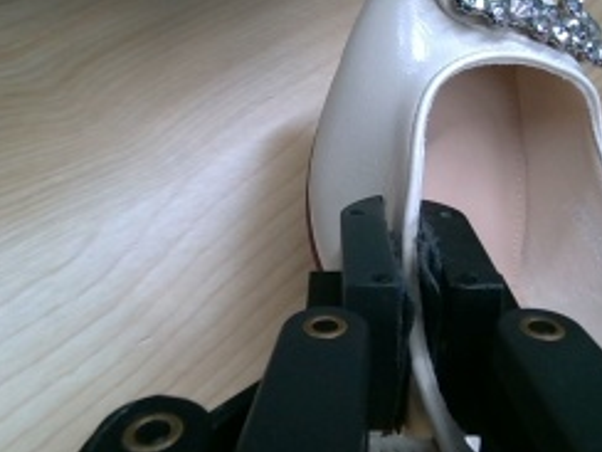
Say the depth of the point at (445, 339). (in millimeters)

82

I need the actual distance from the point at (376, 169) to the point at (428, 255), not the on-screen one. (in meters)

0.034

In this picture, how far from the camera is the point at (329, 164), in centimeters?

13.4

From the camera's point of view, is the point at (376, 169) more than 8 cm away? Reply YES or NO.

YES

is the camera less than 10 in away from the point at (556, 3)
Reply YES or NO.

YES

